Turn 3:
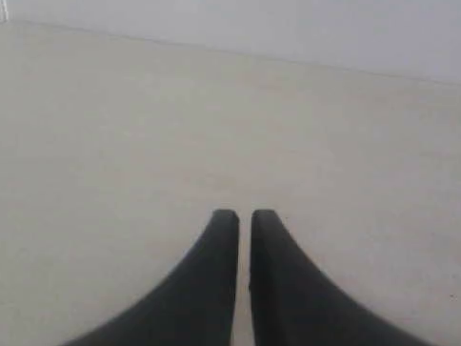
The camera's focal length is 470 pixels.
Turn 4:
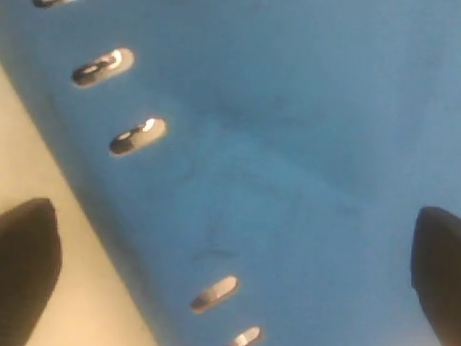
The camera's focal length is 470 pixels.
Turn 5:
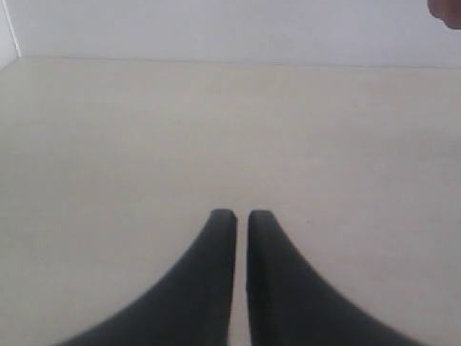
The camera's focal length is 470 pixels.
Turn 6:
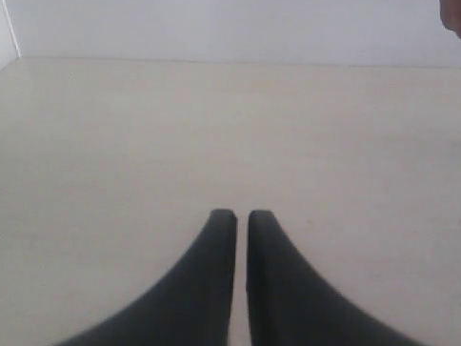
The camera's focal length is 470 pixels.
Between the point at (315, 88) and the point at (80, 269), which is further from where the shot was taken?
From the camera's viewpoint, the farther of the point at (80, 269) and the point at (315, 88) is the point at (315, 88).
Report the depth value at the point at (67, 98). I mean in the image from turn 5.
The point at (67, 98) lies at roughly 66.2 cm from the camera.
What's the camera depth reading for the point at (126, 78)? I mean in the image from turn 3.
Judging by eye, the point at (126, 78) is 63.2 cm from the camera.
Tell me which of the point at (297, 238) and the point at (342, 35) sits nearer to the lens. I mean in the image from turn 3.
Looking at the point at (297, 238) and the point at (342, 35), the camera sits closer to the point at (297, 238).
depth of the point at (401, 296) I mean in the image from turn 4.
Looking through the camera, the point at (401, 296) is about 18.1 cm away.
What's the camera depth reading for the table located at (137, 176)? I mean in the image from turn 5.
Along the camera's viewing axis, the table located at (137, 176) is 49.9 cm out.
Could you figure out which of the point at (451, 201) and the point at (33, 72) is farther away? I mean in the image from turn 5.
Between the point at (451, 201) and the point at (33, 72), the greater distance from the camera belongs to the point at (33, 72).
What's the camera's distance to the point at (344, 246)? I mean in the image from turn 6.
The estimated depth of the point at (344, 246) from the camera is 39.6 cm.
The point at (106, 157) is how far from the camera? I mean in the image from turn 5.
The distance between the lens and the point at (106, 157) is 53.1 cm.
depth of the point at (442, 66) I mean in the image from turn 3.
The z-distance from the camera to the point at (442, 66) is 64.5 cm.
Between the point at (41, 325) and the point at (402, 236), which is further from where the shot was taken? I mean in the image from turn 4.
Depth comparison of the point at (402, 236) and the point at (41, 325): the farther is the point at (402, 236).
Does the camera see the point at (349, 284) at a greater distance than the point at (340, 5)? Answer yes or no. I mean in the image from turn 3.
No.
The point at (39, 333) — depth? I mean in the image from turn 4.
Measured from the camera, the point at (39, 333) is 10.5 cm away.
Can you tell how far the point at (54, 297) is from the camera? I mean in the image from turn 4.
Seen from the camera, the point at (54, 297) lies at a depth of 11.1 cm.
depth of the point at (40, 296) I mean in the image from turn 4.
The distance from the camera to the point at (40, 296) is 10.3 cm.
